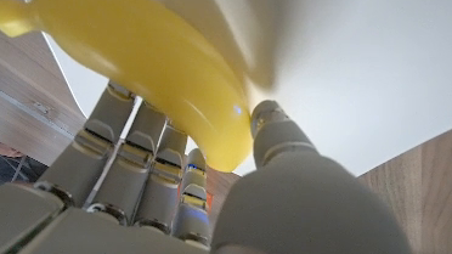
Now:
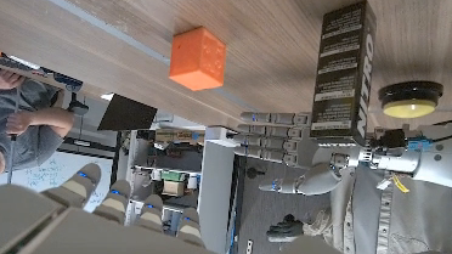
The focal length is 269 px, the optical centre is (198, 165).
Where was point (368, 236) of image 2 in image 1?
out of view
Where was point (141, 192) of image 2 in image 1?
out of view
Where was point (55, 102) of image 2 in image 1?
hidden
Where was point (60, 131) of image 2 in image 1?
hidden
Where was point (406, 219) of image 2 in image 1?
out of view
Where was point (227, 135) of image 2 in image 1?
out of view
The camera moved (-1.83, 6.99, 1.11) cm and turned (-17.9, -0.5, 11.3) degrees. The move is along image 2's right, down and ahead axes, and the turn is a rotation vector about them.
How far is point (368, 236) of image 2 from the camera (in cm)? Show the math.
Same point in image 1: out of view, so can't triangulate
Depth by eye ~ 114.9 cm
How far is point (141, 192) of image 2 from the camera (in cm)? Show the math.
Same point in image 1: out of view, so can't triangulate
Depth by eye ~ 263.2 cm
